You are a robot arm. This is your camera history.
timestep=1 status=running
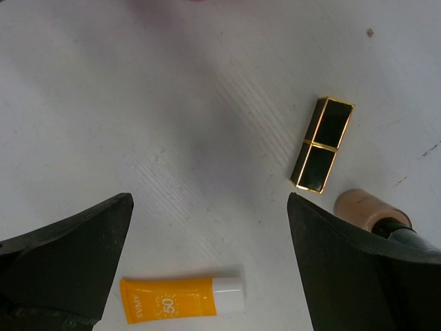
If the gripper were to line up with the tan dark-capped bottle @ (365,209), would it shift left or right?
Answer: right
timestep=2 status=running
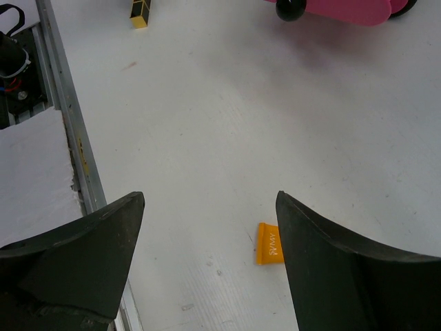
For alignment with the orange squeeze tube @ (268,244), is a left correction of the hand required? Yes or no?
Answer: no
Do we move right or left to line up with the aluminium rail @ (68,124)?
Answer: left
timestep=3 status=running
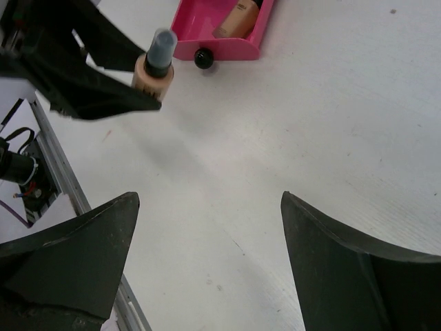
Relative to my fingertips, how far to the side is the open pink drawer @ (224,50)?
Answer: right: 0.9 centimetres
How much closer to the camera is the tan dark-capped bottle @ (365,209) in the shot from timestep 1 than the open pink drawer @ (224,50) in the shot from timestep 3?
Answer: 19.0 centimetres
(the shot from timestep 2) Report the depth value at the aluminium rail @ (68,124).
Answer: 44.3 centimetres
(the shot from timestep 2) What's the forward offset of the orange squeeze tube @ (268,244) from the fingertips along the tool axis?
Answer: 4.2 centimetres
